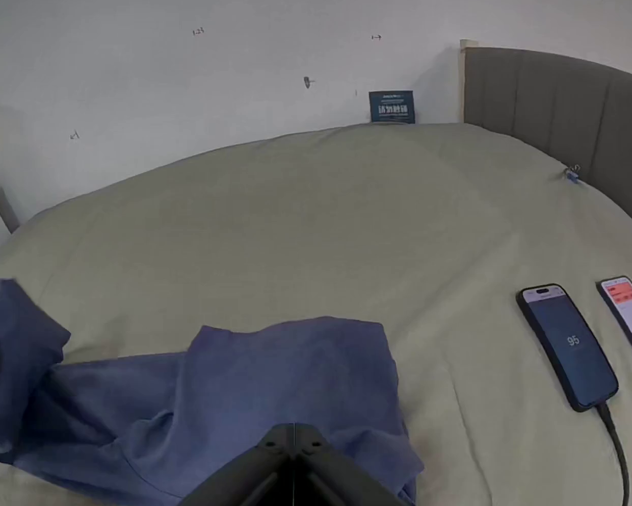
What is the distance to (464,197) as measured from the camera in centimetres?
44.4

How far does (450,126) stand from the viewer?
866mm

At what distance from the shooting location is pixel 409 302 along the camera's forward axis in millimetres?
283

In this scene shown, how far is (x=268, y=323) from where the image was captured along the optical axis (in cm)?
27.9

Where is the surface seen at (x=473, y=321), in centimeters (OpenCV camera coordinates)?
(15.8, 6.3, 25.6)

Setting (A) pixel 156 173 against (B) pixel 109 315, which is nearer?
(B) pixel 109 315

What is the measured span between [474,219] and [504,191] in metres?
0.135

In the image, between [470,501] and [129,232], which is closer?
[470,501]

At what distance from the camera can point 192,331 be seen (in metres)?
0.279

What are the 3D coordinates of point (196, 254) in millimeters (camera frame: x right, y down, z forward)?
(-174, -2, 402)

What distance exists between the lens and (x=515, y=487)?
12.9 centimetres

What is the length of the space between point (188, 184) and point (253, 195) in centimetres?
26.0

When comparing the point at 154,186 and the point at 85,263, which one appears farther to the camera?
the point at 154,186

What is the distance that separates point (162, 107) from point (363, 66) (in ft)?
2.458

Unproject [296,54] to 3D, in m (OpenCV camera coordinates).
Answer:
(-0.055, -0.712, 0.887)

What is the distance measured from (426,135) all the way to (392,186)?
411 millimetres

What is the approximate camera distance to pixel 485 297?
277mm

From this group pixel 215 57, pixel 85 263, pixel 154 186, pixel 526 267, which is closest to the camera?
pixel 526 267

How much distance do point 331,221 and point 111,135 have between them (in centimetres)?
106.9

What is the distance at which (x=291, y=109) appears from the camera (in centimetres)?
100.0

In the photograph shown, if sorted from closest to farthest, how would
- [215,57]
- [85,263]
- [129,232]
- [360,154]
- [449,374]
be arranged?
1. [449,374]
2. [85,263]
3. [129,232]
4. [360,154]
5. [215,57]

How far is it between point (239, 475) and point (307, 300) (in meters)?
0.241

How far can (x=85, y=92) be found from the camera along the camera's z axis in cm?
79.6
